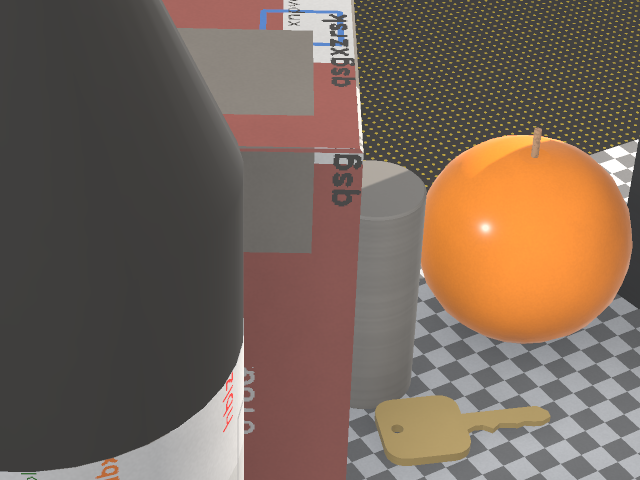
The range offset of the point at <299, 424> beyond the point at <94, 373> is 0.13 m.
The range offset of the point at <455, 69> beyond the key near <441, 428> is 1.44 m.
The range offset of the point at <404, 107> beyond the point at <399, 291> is 1.37 m.
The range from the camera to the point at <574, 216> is 0.48 m.
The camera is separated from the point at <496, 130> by 1.80 m.
